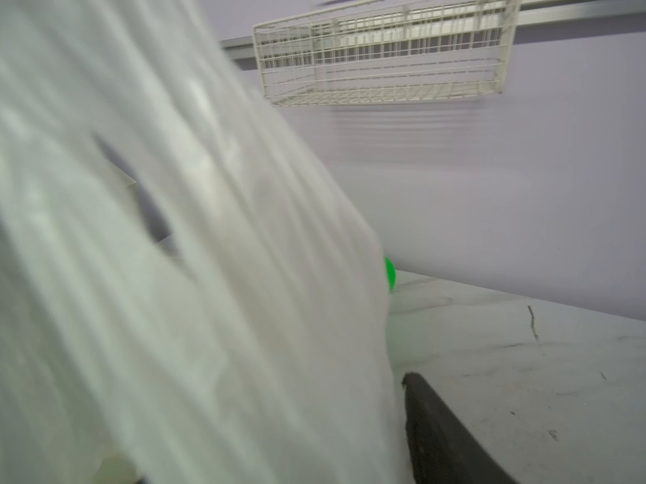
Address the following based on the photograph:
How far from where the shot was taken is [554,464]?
281mm

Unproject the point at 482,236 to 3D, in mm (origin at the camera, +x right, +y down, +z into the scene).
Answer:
(277, -10, 474)

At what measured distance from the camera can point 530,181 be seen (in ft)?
1.342

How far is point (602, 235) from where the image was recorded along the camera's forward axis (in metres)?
0.404

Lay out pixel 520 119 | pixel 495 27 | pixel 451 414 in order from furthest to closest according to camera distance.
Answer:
pixel 520 119
pixel 495 27
pixel 451 414

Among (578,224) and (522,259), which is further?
(522,259)

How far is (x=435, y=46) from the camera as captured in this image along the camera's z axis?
0.367m

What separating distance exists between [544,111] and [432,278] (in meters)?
0.292

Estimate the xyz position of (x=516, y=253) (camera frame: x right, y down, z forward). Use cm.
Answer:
(32.7, 1.8, 46.5)

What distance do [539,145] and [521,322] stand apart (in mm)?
246

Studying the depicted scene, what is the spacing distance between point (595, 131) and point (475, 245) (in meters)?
0.212

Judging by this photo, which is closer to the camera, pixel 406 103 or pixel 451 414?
pixel 451 414

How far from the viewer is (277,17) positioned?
43.7 centimetres

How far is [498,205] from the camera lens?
44.1 centimetres

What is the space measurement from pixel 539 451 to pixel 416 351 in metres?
0.151

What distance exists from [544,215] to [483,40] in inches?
10.09

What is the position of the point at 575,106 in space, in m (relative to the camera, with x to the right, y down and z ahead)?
(0.325, -0.164, 0.348)

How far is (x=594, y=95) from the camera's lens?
0.336 m

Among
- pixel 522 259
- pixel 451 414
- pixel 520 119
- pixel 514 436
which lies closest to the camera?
pixel 451 414

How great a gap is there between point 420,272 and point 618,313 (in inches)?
11.89

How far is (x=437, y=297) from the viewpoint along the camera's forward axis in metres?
0.478

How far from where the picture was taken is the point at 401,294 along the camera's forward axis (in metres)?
0.492

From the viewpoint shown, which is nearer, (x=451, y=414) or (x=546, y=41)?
(x=451, y=414)
